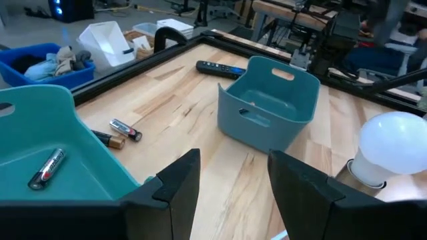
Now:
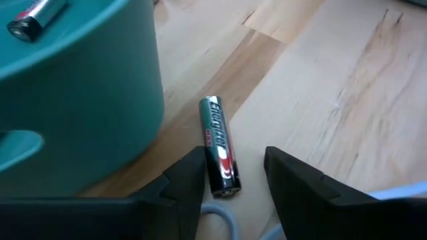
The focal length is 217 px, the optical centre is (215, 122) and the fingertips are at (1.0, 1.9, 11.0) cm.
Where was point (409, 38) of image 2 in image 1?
[257, 170]
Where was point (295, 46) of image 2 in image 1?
[208, 168]
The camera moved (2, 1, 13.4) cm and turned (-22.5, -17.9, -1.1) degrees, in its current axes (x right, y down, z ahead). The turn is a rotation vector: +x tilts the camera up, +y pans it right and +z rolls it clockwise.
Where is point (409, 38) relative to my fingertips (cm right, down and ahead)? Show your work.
In image 1: (257, 170)
Lens distortion: small
With the camera's turn undone = (257, 170) rotated by (22.5, 17.9, 1.1) degrees = (334, 85)
Disparity in x = 334 - 409 = -75 px
Pixels from centre = 334 - 215 = 119 px
Depth = (focal length * move right - pixels from centre * move ahead) / disparity = (217 * 2 - 119 * 13.4) / (-75) = (434 - 1594.6) / (-75) = -1160.6 / (-75) = 15.5 cm
Right of the camera ≈ 14.1 cm
Down from the camera ≈ -6.1 cm
Offset = (right, down, depth) - fingertips = (14.1, -6.1, 15.5) - (1.0, 1.9, 11.0) = (13.1, -8.0, 4.5) cm
Would closing now pinch that exact spot? no
